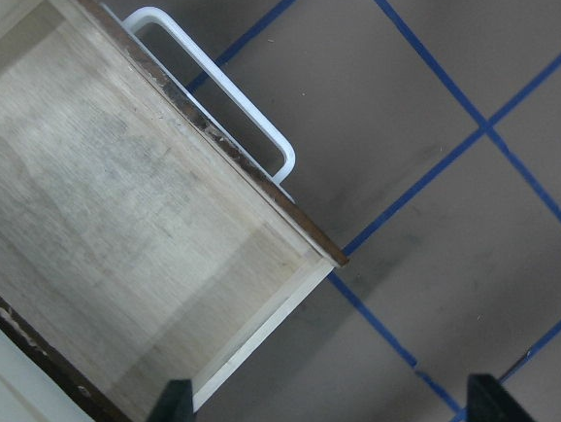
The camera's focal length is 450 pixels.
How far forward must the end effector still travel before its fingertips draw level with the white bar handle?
20.0 cm
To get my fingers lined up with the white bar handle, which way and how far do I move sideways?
12.5 cm to the left
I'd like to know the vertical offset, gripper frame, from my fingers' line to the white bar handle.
19.7 cm up
